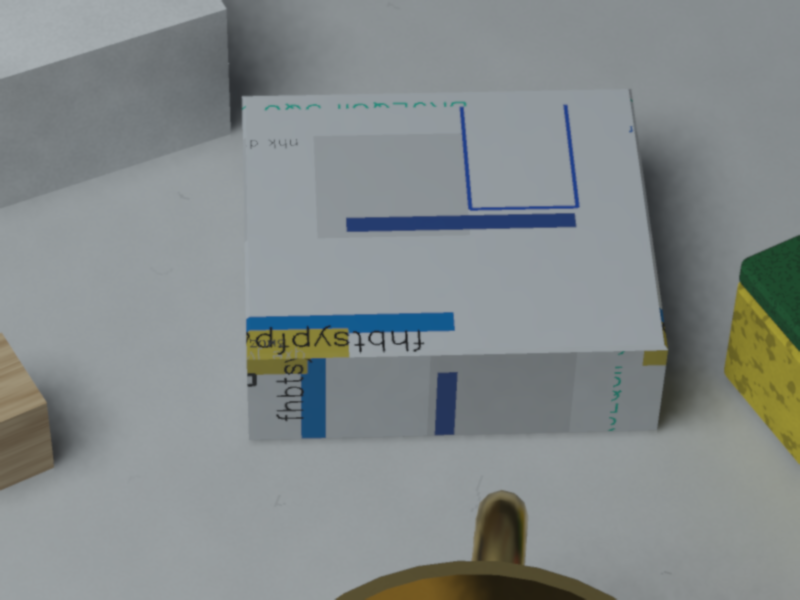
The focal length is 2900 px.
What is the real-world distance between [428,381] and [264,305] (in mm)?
39

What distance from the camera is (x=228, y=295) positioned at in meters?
0.67

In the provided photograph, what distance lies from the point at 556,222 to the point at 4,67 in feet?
0.43

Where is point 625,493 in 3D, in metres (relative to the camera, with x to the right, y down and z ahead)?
(0.049, 0.042, 0.635)

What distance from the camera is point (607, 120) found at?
0.67 metres

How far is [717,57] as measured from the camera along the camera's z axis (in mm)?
726

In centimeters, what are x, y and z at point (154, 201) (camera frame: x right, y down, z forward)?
(-5.8, -2.3, 69.0)

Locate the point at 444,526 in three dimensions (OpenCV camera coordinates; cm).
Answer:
(1.0, 4.9, 62.9)

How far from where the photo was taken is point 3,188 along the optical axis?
68.3 cm

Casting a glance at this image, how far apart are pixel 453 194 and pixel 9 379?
108 mm

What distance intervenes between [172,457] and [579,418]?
9.0 cm

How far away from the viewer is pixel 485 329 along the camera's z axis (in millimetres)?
627

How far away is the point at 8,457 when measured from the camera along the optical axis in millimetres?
626

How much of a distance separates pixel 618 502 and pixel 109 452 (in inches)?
4.43

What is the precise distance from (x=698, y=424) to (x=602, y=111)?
0.08m

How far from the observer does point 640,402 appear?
2.095 feet

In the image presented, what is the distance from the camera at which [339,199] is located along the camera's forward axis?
0.65 metres

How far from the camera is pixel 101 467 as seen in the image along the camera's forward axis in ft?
2.09
